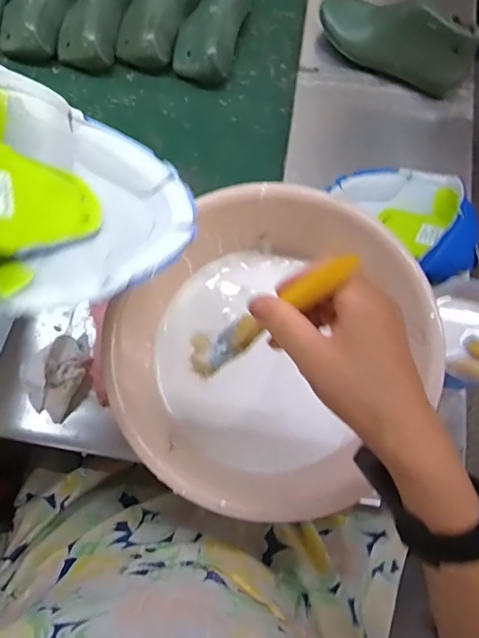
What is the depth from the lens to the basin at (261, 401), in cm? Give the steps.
Edge pixels: (101, 352), (445, 352)
True size across the view ≈ 35.1 cm
Size in pixels = 445 − 101 = 344 px
Focal length ≈ 460 px
Depth = focal length × true size / size in pixels = 460 × 35.1 / 344 = 46.9 cm
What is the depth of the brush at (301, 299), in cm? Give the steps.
Edge pixels: (190, 365), (354, 255)
True size across the view ≈ 13.5 cm
Size in pixels = √((354 − 190)² + (365 − 255)²) = 197 px
Depth = focal length × true size / size in pixels = 460 × 13.5 / 197 = 31.5 cm
